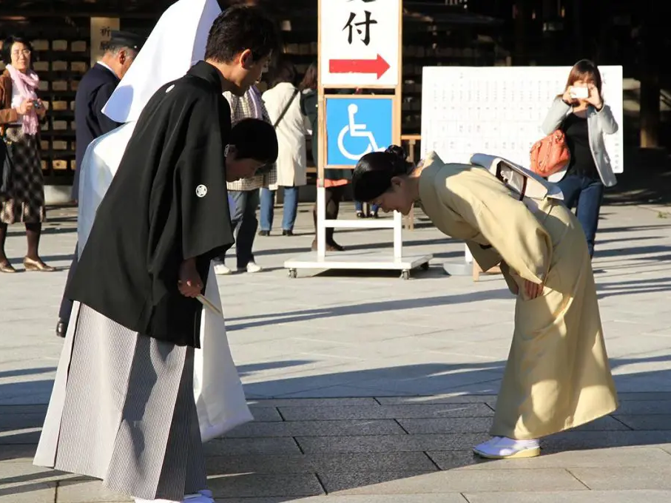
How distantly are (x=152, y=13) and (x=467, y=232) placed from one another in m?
17.7

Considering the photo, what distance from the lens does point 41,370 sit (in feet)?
30.4

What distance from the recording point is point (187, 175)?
5.53 metres

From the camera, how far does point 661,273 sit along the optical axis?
14931mm

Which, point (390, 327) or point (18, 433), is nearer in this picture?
point (18, 433)

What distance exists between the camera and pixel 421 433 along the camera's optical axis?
7.42 meters

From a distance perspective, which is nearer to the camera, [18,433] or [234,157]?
[234,157]

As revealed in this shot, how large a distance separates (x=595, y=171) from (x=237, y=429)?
7141 mm

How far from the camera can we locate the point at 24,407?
8.01 metres

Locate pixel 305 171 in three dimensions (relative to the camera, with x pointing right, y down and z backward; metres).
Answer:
(-0.30, -0.79, -18.35)

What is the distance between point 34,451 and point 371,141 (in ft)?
25.6

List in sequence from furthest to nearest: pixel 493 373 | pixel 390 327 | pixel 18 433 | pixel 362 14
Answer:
pixel 362 14 > pixel 390 327 > pixel 493 373 > pixel 18 433

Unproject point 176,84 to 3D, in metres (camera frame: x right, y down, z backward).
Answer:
(-0.49, -0.51, -5.71)

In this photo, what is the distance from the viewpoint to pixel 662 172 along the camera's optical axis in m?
32.3

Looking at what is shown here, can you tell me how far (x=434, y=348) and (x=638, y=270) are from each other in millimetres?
5386

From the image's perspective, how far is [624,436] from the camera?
291 inches

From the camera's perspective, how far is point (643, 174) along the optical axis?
1265 inches

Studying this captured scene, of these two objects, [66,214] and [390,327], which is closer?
[390,327]

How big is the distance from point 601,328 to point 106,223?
2.25 m

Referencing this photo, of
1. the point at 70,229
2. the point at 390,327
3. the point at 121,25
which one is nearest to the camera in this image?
the point at 390,327

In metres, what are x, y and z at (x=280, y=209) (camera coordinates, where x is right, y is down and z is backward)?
(-0.71, -0.54, -23.74)

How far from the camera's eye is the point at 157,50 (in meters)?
6.54

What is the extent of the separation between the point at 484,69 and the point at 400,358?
223 inches
